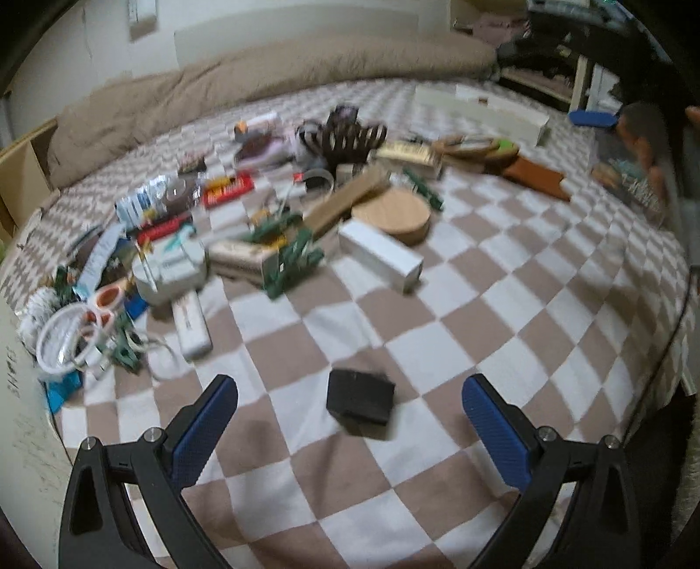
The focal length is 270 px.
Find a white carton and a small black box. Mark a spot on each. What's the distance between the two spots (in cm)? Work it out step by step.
White carton: at (379, 255), depth ≈ 17.8 cm
Small black box: at (359, 402), depth ≈ 11.5 cm
Gap in the image plane ≈ 7.8 cm
Depth gap = 17.8 - 11.5 = 6.3 cm
Total distance = √(gap in the image plane² + depth gap²) = √(7.8² + 6.3²) = 10.0 cm
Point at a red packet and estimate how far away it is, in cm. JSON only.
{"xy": [230, 187], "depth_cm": 28.5}
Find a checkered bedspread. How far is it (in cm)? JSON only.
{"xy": [502, 306], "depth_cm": 16.5}
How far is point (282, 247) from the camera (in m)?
0.203
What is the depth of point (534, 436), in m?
0.061
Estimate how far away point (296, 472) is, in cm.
11.3
